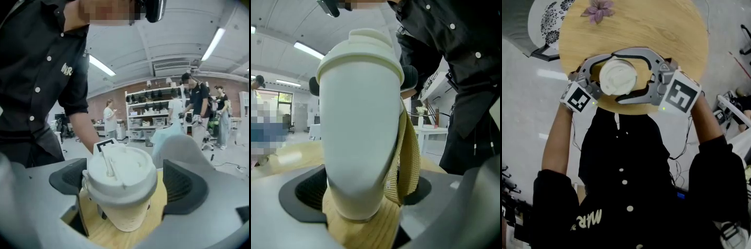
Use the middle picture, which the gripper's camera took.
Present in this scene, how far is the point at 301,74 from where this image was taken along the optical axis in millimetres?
2256

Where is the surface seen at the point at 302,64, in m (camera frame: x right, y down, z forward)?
(-2.587, -2.305, 1.770)

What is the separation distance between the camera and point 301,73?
7.248ft

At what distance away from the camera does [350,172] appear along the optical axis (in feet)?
0.174

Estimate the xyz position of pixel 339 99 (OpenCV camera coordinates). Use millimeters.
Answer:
(-24, -17, 47)

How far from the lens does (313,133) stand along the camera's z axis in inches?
77.79

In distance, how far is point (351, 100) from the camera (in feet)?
0.157

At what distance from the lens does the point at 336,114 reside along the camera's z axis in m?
0.048

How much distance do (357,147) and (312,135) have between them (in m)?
2.720

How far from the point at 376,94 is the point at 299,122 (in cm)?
599.4

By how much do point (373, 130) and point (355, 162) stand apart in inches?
1.03

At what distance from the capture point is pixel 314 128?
6.562 ft

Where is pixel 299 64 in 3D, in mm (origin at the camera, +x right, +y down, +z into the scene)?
(-2684, -2300, 1660)

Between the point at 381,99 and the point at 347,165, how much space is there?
0.176 ft

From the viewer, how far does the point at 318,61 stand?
1.914 metres

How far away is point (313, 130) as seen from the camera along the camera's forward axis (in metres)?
1.985
